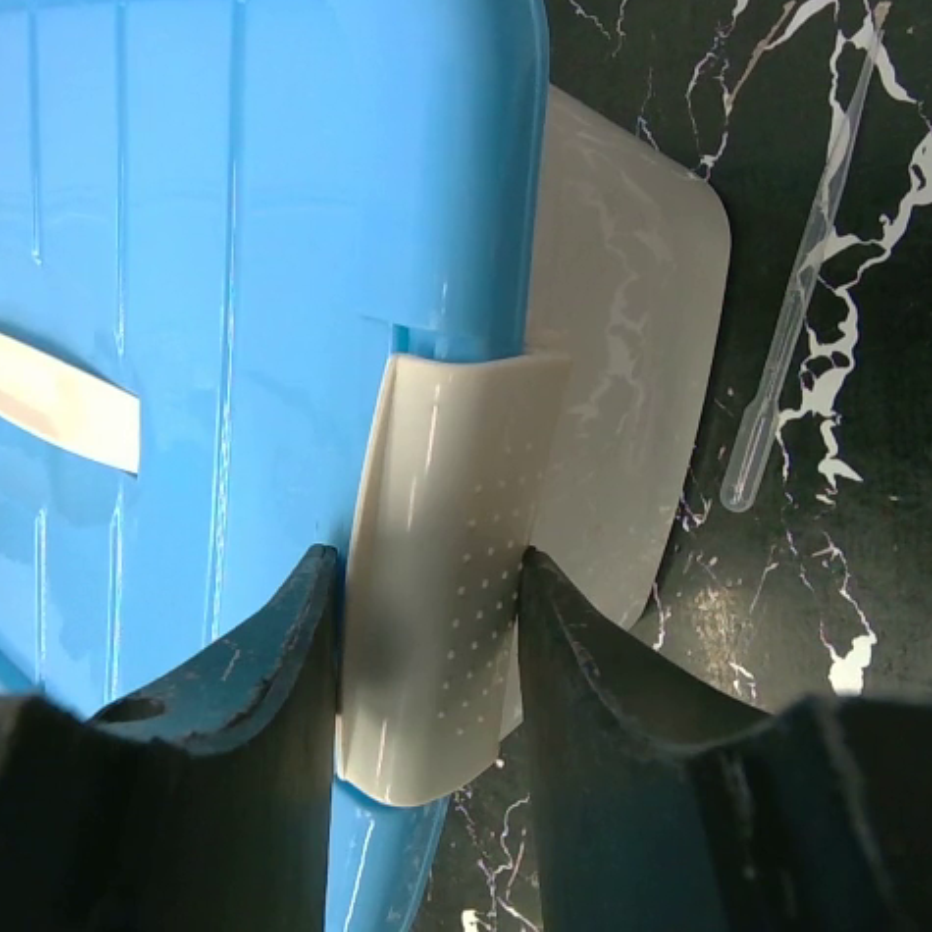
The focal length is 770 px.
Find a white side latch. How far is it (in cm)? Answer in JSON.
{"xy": [460, 464], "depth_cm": 11.9}
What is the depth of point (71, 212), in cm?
19.1
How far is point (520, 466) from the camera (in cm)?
12.7
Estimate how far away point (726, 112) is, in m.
0.260
